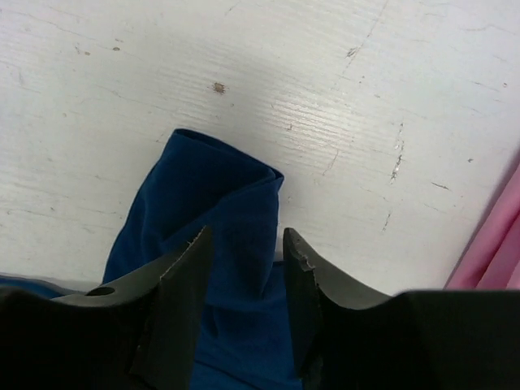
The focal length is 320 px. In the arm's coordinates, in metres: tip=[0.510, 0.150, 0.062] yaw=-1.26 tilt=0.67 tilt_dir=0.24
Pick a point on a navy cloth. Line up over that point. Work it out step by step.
Navy cloth: at (203, 182)
Spot straight below the gripper: (246, 222)
Offset right in the picture ≈ -0.023 m
Offset up in the picture ≈ 0.021 m
Picture right, in the arm's axes = (cos(yaw), sin(yaw)) = (cos(-1.26), sin(-1.26)) = (0.306, -0.952)
Picture up, in the arm's axes = (-sin(yaw), cos(yaw)) = (0.952, 0.306)
Move = offset right · picture right + offset up · picture up = -0.023 · (0.306, -0.952) + 0.021 · (0.952, 0.306) = (0.013, 0.028) m
Target = tip + move = (0.510, 0.150) + (0.013, 0.028) = (0.523, 0.178) m
Distance to move = √(0.013² + 0.028²) = 0.031 m
Lined up before the move (within 0.02 m)? 0.031 ≥ 0.02, so no
